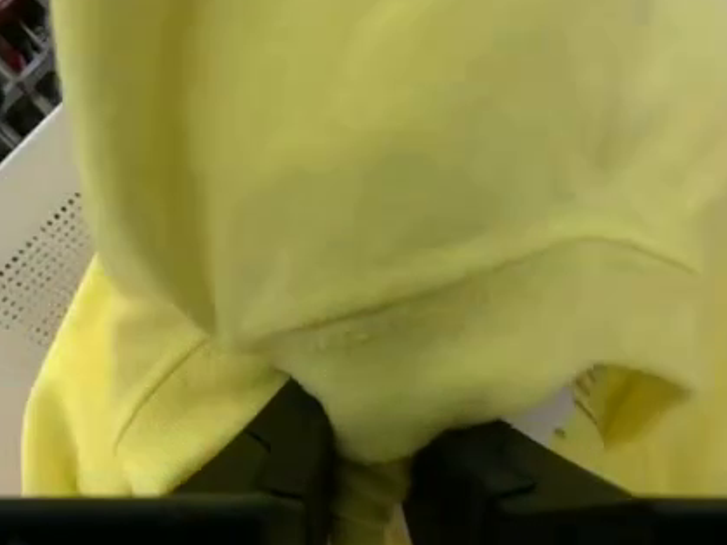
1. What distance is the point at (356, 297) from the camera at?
3.2 inches.
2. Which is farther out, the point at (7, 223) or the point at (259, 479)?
My answer is the point at (7, 223).
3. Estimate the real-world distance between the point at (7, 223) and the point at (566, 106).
roughly 8.1 inches
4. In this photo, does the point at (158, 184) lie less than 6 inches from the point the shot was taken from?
yep
